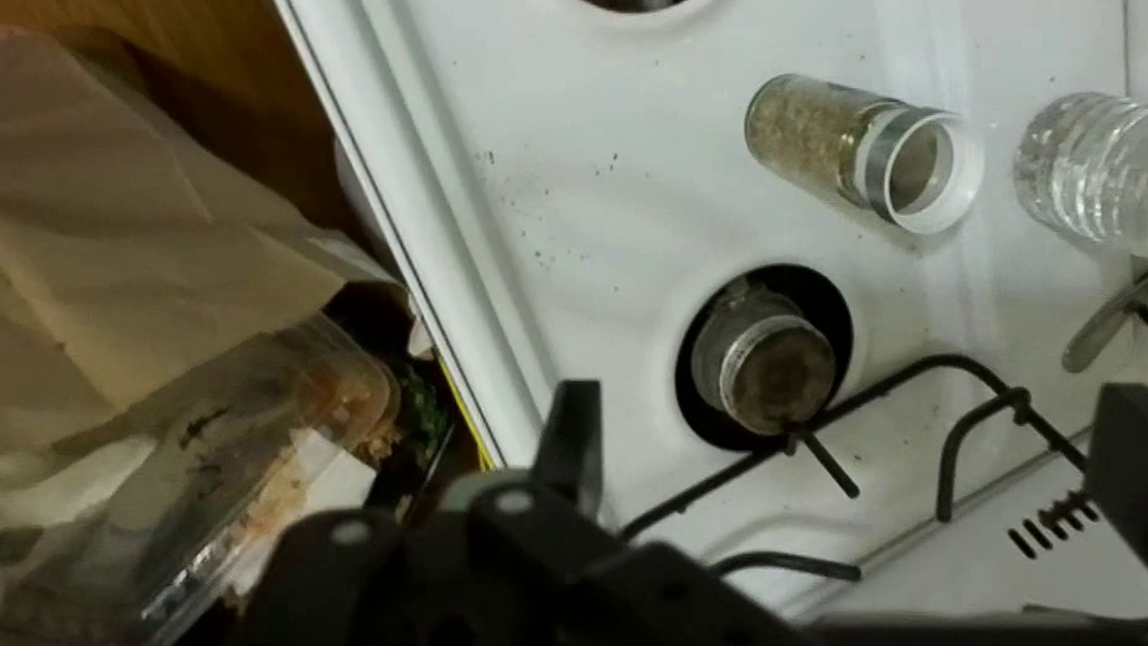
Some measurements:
Question: Quick check: the spice bottle wider than 7.5 cm? (yes/no)
Answer: No

Question: What is the distance between the camera and the white stove? In cm, please. Tell me briefly.
Answer: It's 38.2 cm away.

Question: Report the longest visible dimension of the spice bottle. In cm, please. Tell me briefly.
Answer: It comes to about 10.4 cm.

